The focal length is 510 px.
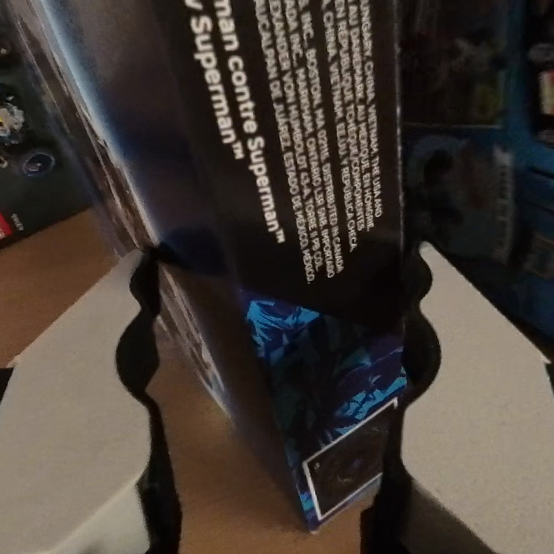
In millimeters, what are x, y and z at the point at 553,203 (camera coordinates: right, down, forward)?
(104, -27, 191)

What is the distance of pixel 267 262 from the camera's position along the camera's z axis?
0.102m

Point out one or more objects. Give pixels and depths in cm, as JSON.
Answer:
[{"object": "black box", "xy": [204, 13], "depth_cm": 7.4}]

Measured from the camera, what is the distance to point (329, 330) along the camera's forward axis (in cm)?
12.0

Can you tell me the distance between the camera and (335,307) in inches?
4.63

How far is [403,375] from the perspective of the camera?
0.483 feet

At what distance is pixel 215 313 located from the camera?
4.66 inches

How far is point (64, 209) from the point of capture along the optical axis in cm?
37.9

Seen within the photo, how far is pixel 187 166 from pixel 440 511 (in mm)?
66

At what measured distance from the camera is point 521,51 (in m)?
0.176

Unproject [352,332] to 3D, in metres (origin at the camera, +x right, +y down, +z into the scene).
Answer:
(0.019, 0.014, 0.125)

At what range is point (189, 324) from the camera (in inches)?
5.95
